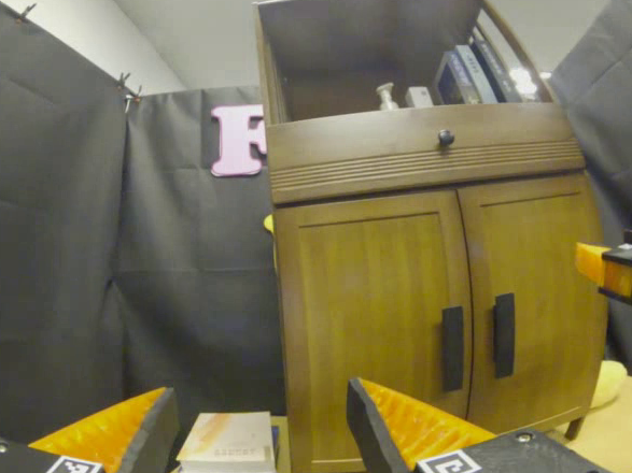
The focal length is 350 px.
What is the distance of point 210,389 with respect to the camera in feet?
3.375

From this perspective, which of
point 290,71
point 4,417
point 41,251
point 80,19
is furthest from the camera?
point 80,19

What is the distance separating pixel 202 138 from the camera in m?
1.270

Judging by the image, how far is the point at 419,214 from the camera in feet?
1.758

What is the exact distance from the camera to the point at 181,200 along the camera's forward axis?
1168 mm

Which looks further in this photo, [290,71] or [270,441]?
[290,71]

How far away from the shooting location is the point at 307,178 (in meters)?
0.563

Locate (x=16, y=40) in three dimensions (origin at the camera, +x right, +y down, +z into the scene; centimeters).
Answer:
(-92.0, -72.3, 60.0)

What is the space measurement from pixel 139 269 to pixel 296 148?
31.42 inches

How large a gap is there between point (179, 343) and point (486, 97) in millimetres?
1210

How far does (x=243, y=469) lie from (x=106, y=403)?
1.820 feet

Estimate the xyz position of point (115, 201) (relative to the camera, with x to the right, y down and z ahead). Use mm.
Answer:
(-709, -139, 1072)

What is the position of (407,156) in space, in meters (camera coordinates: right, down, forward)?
(0.159, -0.151, 0.557)

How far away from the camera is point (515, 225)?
0.513 metres

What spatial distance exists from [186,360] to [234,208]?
0.632m

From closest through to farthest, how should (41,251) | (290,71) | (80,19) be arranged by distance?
(41,251), (290,71), (80,19)

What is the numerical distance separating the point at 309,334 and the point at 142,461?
1.474 ft

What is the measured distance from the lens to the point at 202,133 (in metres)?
1.275

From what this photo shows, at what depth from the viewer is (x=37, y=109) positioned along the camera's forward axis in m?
0.740

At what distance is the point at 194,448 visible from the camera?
0.543 meters

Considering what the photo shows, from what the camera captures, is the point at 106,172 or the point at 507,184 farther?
the point at 106,172

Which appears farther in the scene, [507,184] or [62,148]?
[62,148]

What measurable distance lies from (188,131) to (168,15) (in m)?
1.743
